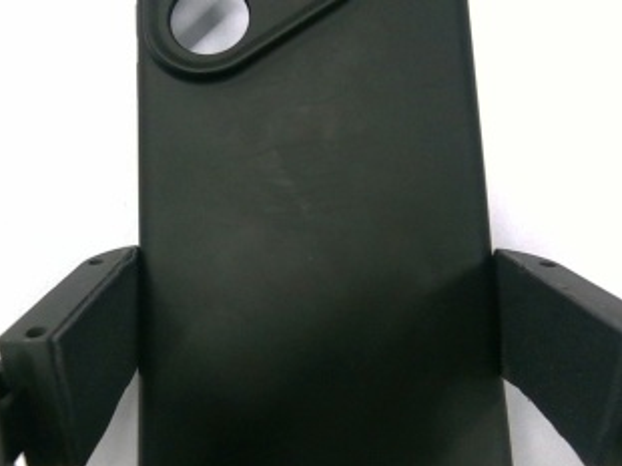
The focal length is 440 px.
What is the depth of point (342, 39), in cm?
9.2
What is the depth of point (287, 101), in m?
0.088
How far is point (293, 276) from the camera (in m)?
0.084
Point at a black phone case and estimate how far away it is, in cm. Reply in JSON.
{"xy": [322, 338], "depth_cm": 8.3}
